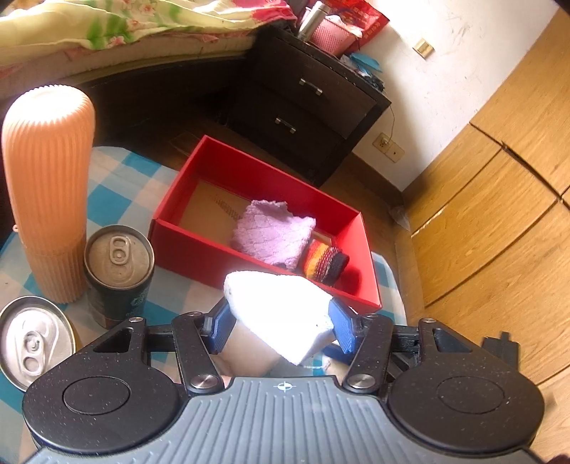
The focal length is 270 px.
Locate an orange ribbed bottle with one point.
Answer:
(46,178)

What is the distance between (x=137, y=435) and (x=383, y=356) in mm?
69

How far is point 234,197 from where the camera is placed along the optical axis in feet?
1.306

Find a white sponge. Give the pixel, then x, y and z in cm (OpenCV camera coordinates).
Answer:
[278, 311], at (-0.3, 3.2, 12.0)

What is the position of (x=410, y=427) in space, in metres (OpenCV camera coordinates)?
(0.027, 0.039, 0.042)

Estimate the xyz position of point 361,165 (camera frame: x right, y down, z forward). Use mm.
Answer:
(419, -413, 1366)

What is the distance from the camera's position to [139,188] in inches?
12.21

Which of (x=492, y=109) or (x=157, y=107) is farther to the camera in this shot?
(x=492, y=109)

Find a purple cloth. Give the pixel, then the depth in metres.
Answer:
(272, 232), 0.377 metres

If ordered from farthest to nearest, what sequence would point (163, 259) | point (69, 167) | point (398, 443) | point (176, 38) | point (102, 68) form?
1. point (176, 38)
2. point (102, 68)
3. point (163, 259)
4. point (69, 167)
5. point (398, 443)

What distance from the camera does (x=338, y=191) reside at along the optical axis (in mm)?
1199

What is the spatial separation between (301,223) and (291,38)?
78.8 centimetres

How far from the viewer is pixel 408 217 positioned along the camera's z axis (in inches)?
46.98

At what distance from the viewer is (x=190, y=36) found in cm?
44.5

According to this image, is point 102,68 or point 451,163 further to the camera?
point 451,163

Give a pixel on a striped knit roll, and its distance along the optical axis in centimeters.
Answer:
[324, 262], 34.5 centimeters

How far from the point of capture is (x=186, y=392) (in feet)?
0.190

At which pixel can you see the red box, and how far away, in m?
[200, 246], 0.241 m

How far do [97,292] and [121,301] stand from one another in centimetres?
1.9

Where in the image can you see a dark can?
[118, 274]

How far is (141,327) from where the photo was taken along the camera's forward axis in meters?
0.084

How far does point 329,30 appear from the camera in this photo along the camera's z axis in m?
0.819

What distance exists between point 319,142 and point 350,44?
496 mm
